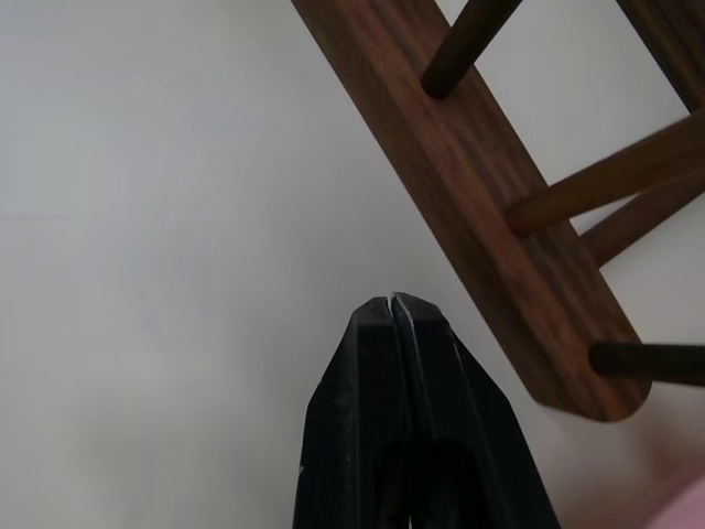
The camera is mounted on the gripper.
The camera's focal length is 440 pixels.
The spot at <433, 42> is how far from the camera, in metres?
It's 0.132 m away.

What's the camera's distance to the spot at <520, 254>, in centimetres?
It's 12.8 cm away.

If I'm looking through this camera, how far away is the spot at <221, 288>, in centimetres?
13.8 cm, roughly.

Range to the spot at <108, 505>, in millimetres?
It's 122 mm away.

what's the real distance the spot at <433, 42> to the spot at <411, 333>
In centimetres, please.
Straight line: 10.0 cm.

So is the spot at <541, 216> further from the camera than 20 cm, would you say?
No

